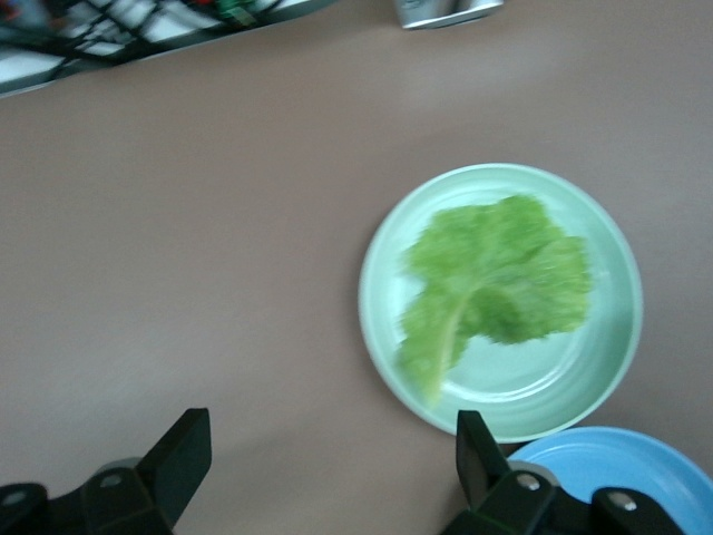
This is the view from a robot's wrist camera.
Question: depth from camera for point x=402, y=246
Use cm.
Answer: roughly 32.2 cm

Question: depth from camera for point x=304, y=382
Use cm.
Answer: roughly 32.3 cm

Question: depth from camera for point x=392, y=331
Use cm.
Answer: roughly 31.2 cm

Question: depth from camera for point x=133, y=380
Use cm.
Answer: roughly 32.2 cm

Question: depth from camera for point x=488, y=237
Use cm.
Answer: roughly 31.5 cm

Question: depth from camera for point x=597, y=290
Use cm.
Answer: roughly 32.4 cm

